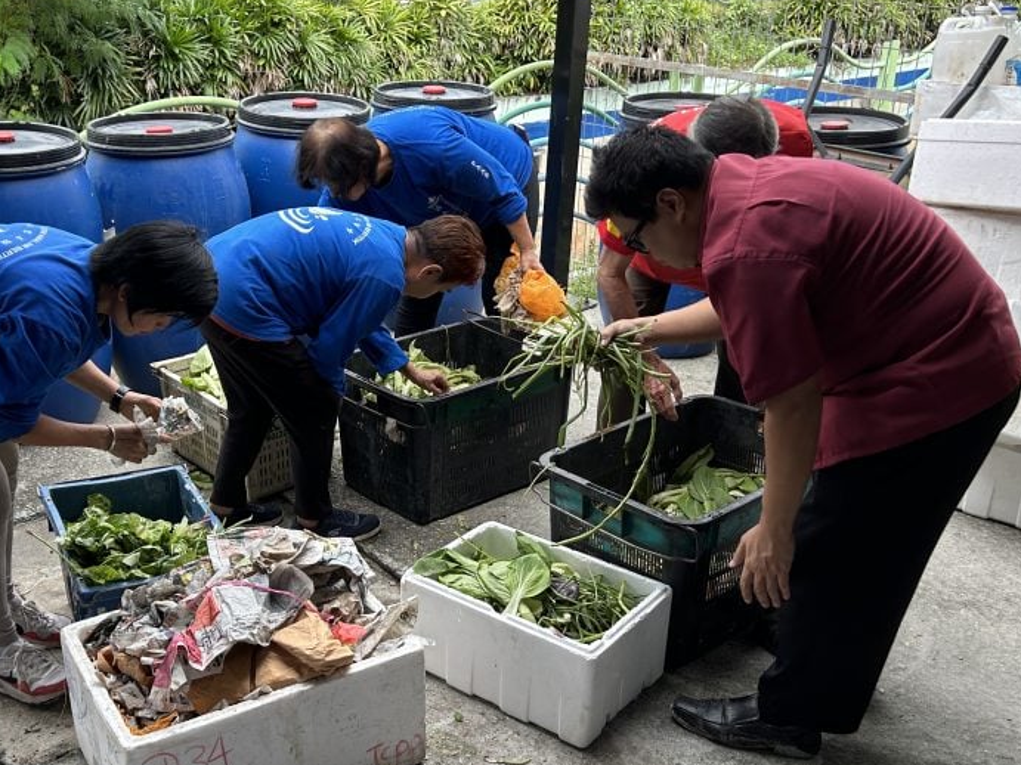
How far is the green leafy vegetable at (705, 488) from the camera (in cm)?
345.7
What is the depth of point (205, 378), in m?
4.422
